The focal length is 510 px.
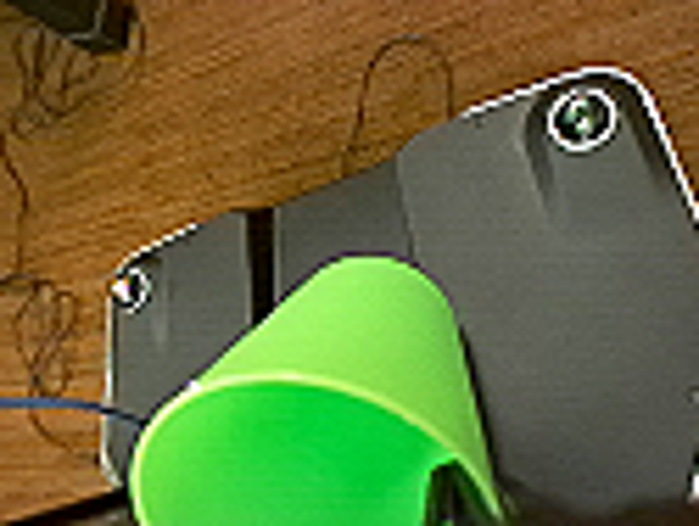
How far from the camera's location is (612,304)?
36.8 cm

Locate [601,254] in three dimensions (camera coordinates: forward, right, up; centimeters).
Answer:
(38.1, 19.7, 0.7)

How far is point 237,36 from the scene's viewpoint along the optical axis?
3.147 ft

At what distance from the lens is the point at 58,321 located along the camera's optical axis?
45.78 inches

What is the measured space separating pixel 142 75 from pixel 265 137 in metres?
0.406

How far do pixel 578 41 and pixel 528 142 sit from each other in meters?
0.347

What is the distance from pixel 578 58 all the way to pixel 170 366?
652 millimetres

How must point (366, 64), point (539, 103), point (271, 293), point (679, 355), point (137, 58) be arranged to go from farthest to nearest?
point (137, 58), point (366, 64), point (271, 293), point (539, 103), point (679, 355)

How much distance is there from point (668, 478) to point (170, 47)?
3.717 ft

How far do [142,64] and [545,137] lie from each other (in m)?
1.005

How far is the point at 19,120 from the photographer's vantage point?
4.268 feet

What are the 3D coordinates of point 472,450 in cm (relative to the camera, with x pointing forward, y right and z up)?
(12.3, 3.1, -4.7)

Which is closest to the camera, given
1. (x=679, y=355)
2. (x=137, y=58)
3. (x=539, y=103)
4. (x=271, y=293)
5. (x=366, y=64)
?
(x=679, y=355)

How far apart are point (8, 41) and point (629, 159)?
5.074ft

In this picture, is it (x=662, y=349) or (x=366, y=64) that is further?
(x=366, y=64)

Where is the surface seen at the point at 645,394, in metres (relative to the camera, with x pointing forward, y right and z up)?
(0.340, 0.209, -0.093)

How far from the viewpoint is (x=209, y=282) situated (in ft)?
1.949

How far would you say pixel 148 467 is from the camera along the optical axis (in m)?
0.124

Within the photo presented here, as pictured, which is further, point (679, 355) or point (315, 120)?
point (315, 120)

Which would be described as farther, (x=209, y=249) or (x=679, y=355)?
(x=209, y=249)

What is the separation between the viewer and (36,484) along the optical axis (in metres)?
1.121

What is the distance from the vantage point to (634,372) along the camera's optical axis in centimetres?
34.8

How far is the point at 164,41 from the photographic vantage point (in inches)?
43.19
